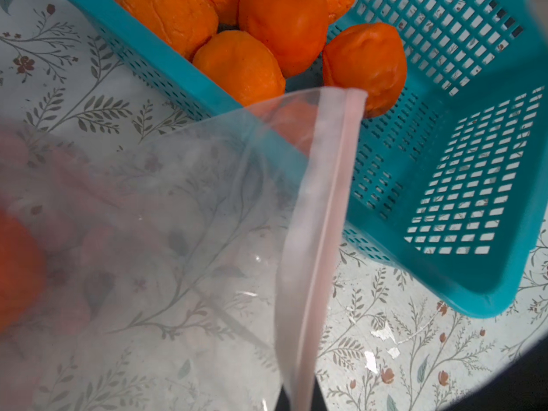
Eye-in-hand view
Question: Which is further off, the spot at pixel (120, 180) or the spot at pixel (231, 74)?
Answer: The spot at pixel (120, 180)

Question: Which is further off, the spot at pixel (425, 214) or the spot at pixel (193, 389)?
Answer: The spot at pixel (425, 214)

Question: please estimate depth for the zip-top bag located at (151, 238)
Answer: Approximately 22.5 centimetres

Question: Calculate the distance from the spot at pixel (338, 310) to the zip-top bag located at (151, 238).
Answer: Approximately 15.7 centimetres

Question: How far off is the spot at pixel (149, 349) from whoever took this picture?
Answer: Approximately 20.7 centimetres

